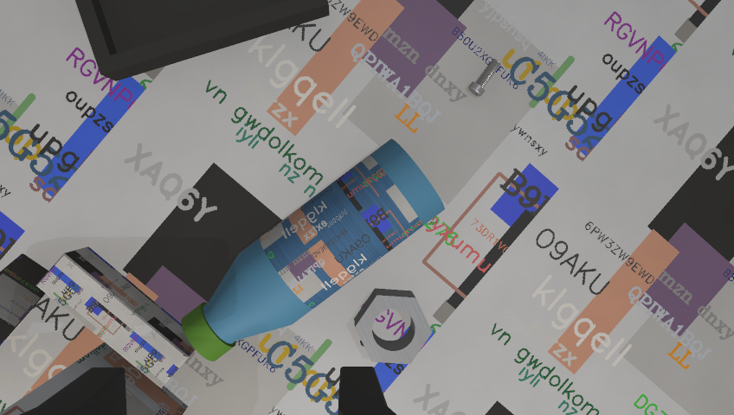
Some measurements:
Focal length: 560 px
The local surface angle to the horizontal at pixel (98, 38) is 1°.
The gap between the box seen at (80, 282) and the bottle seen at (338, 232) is 0.4in.
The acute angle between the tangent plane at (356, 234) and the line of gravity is 80°.
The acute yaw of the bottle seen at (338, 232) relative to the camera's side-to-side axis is 37°.
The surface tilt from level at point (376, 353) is 0°.
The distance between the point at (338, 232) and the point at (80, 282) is 5.6in.
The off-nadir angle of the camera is 4°.
